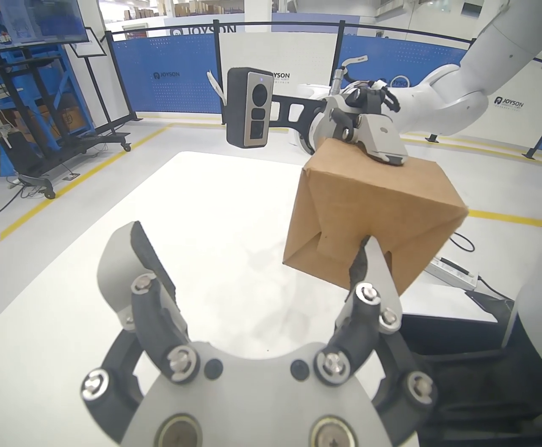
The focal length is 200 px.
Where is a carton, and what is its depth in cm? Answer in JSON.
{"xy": [373, 199], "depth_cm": 10.5}
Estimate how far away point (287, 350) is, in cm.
27.0
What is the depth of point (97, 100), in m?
2.44
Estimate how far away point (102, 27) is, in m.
2.28
